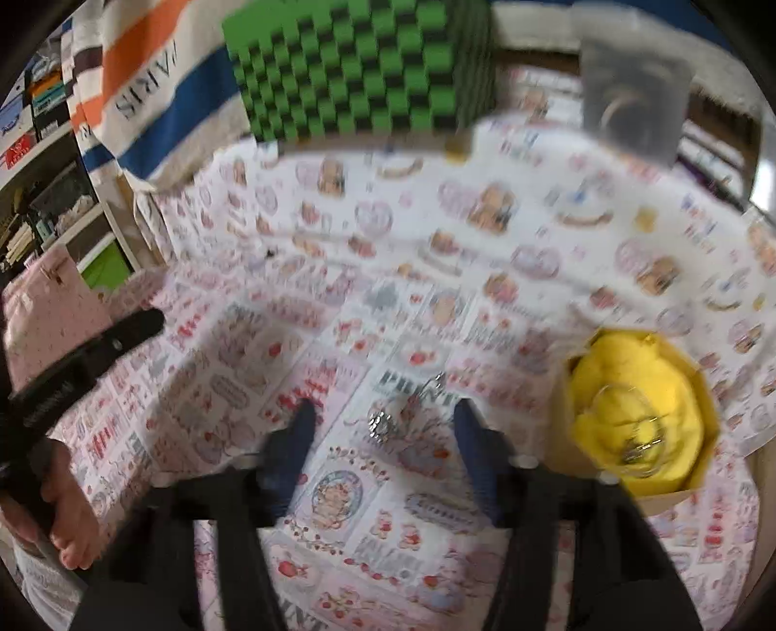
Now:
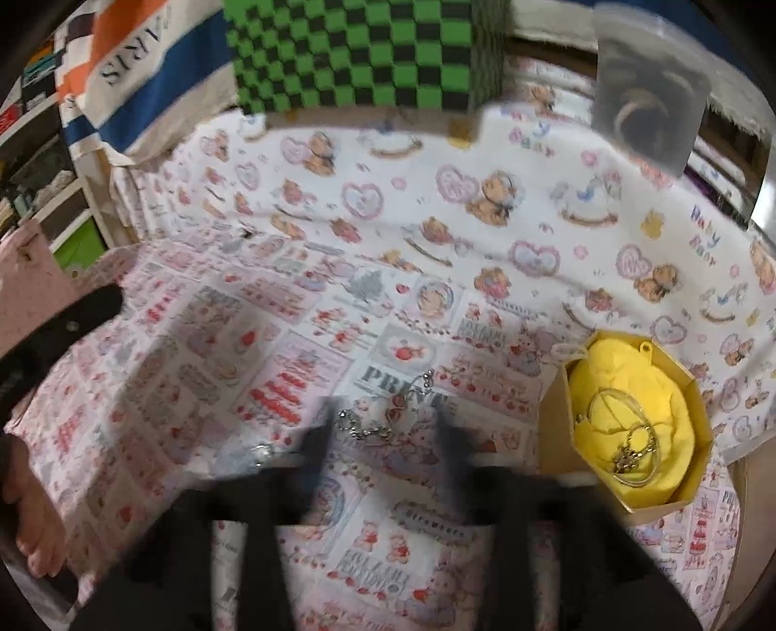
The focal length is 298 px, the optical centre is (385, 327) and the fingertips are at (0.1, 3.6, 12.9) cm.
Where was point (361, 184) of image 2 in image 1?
[370, 203]
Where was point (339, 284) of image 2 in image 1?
[357, 297]
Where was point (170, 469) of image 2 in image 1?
[203, 468]
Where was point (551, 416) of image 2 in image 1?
[555, 410]
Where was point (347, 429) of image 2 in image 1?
[366, 428]
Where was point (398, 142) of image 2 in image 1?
[401, 162]
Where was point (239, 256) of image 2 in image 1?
[263, 274]
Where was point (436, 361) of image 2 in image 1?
[448, 364]
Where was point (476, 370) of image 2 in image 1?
[485, 371]
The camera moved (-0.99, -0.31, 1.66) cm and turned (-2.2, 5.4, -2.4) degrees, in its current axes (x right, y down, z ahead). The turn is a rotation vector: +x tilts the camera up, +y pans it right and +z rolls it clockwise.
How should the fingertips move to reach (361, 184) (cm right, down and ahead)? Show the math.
In image 1: (370, 203)
Lens distortion: too large to triangulate
Depth ≈ 20.2 cm
Right of the camera ≈ -1.8 cm
Down from the camera ≈ -10.6 cm
From the fingertips = (right, down, depth) - fingertips = (-1.8, -10.6, 20.2) - (0.1, 3.6, 12.9) = (-1.9, -14.2, 7.3) cm
If I closed now, would that point be between the fingertips? no
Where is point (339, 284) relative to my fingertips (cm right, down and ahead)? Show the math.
In image 1: (357, 297)
Lens distortion: small
Corrected for the turn = (357, 297) rotated by (2.2, -5.4, 2.4) degrees = (330, 283)
Disparity in x = 330 - 339 = -9 px, too small to triangulate
Depth ≈ 23.8 cm
Right of the camera = (x - centre x) · depth / focal length = (339 - 385) · 23.8 / 298 = -3.7 cm
Down from the camera = (y - centre y) · depth / focal length = (284 - 327) · 23.8 / 298 = -3.4 cm
From the fingertips = (right, down, depth) - fingertips = (-3.7, -3.4, 23.8) - (0.1, 3.6, 12.9) = (-3.8, -7.0, 10.9) cm
If I closed now, would that point be between the fingertips? no
